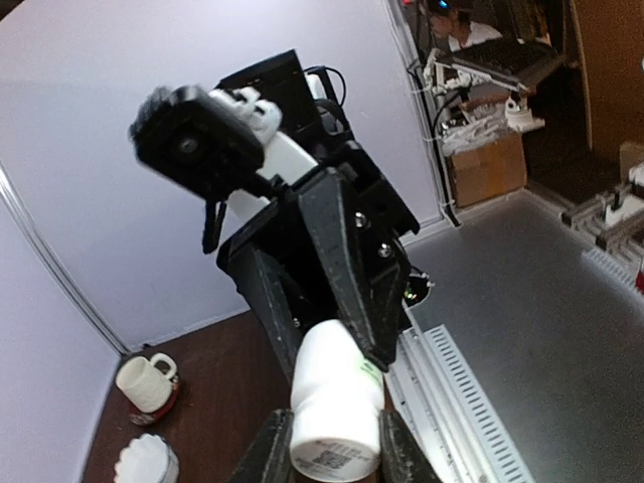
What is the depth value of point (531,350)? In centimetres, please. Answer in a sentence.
The distance between the lens and point (531,350) is 44.7 centimetres.
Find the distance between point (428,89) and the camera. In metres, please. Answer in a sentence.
The z-distance from the camera to point (428,89) is 0.653 metres.
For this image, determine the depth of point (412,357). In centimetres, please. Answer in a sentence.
The camera sees point (412,357) at a depth of 53.1 centimetres.
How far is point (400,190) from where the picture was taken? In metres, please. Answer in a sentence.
The distance between the lens and point (400,190) is 0.786 metres.
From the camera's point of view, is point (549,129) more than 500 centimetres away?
No
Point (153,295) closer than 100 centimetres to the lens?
Yes
